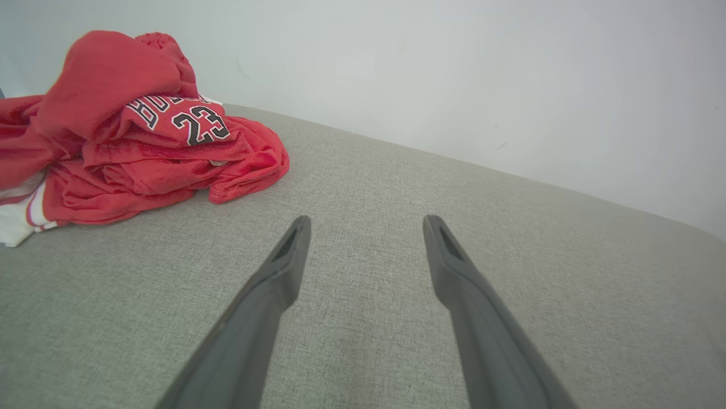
- Check which of the spot at [537, 337] and the spot at [669, 297] is farther from the camera.
1. the spot at [537, 337] 2. the spot at [669, 297]
- 2
- Tell me the distance from the camera to the spot at [173, 17].
1. 30.1 centimeters 2. 52.5 centimeters
- 2
- Please report the distance between the lens and the spot at [606, 273].
1. 16.9 centimeters 2. 47.4 centimeters 3. 28.3 centimeters
- 3
